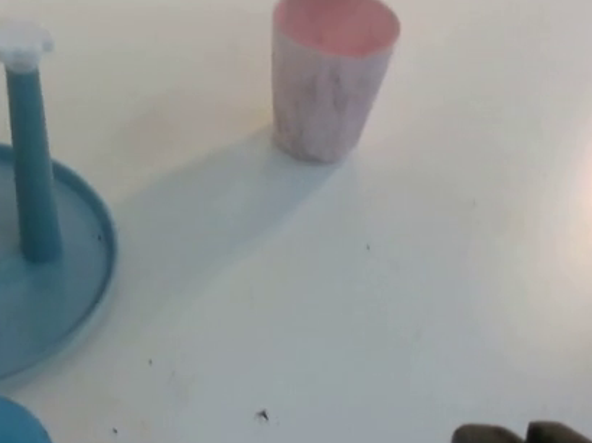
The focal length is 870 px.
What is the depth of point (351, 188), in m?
0.538
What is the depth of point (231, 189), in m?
0.528
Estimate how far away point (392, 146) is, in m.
0.569
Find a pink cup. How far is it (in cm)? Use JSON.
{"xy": [335, 71], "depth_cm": 50.0}
